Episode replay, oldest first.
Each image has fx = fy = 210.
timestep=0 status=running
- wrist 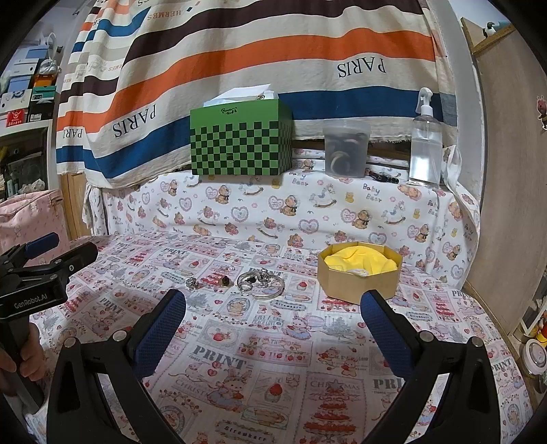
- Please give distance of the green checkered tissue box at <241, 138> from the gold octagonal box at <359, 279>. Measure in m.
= 0.283
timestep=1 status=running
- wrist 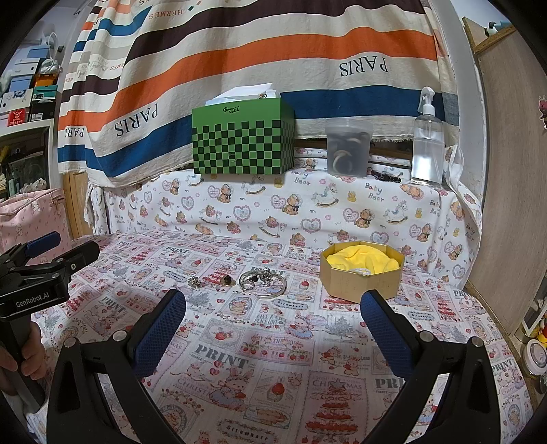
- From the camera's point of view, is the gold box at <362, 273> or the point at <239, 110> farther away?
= point at <239, 110>
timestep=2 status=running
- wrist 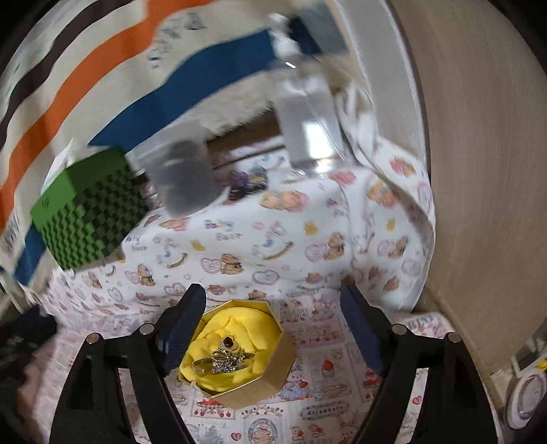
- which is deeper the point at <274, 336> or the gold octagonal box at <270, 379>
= point at <274, 336>
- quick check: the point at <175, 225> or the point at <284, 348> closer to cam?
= point at <284, 348>
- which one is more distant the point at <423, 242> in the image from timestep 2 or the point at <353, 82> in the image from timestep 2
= point at <423, 242> in the image from timestep 2
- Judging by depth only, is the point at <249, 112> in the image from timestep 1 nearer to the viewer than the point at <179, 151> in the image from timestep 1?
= yes
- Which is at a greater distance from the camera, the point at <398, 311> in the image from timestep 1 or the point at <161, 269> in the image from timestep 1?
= point at <161, 269> in the image from timestep 1
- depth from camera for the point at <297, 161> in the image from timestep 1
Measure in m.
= 0.452
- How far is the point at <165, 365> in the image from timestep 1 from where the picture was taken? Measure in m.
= 0.149
